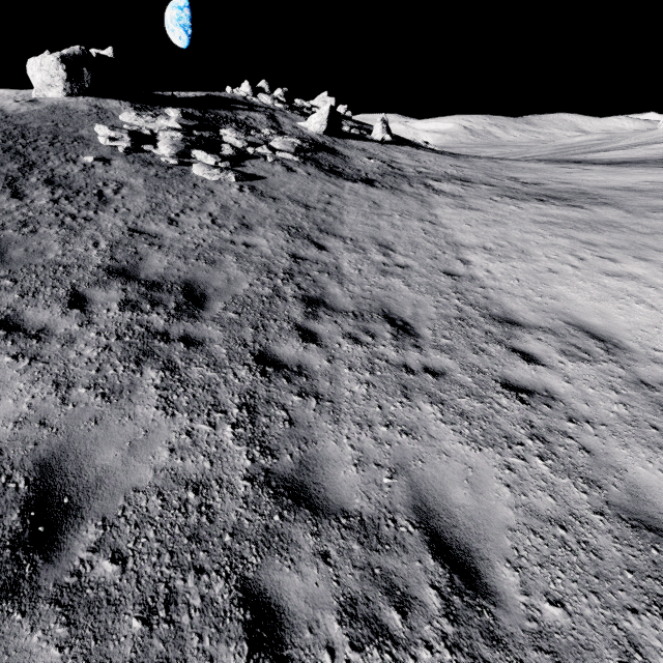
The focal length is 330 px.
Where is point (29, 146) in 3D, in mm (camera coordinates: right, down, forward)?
(-10675, -6537, 11719)

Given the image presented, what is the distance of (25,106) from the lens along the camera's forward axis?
14.8m

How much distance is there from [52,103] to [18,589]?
68.6ft

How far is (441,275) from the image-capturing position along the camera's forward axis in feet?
28.8

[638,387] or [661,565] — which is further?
[638,387]

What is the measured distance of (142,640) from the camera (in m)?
2.67

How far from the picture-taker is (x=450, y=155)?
3094 cm

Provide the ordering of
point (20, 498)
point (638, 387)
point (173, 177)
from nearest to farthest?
point (20, 498) < point (638, 387) < point (173, 177)

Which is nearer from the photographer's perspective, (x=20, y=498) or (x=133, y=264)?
(x=20, y=498)

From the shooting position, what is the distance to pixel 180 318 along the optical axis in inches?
237

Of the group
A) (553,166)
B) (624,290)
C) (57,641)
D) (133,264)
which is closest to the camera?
(57,641)

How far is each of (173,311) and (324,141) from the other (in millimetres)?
21263

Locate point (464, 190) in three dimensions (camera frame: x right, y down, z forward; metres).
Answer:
(6.47, -6.87, 16.11)

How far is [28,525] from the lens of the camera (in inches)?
126

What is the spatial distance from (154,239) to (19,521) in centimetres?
679

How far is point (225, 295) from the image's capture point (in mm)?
6840

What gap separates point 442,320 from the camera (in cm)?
703

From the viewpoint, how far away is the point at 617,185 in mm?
16469

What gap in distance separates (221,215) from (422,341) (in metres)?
7.34

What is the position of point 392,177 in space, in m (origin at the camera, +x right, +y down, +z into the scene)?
(3.22, -8.19, 17.64)

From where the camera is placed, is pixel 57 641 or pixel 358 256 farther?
pixel 358 256

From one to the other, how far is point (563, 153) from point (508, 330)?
69450 mm

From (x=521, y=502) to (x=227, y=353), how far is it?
15.1 ft
